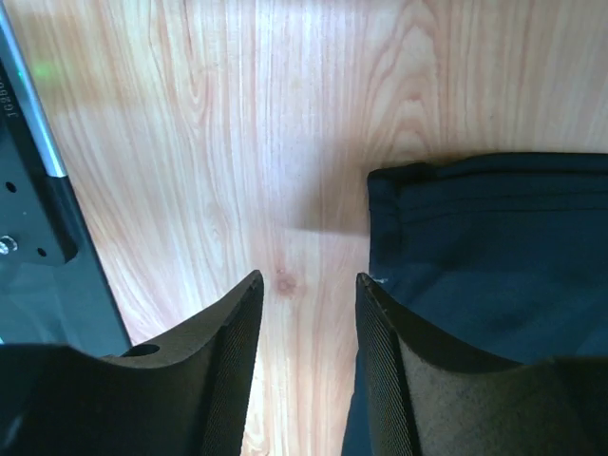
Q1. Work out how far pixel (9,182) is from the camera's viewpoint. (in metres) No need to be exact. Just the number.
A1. 0.19

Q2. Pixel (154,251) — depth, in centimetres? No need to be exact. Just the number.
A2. 20

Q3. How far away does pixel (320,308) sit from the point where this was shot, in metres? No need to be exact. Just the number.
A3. 0.19

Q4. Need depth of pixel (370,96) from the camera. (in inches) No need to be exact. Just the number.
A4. 5

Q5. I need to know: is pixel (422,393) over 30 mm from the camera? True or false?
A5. True.

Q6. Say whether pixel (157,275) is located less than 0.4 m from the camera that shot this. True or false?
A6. True.

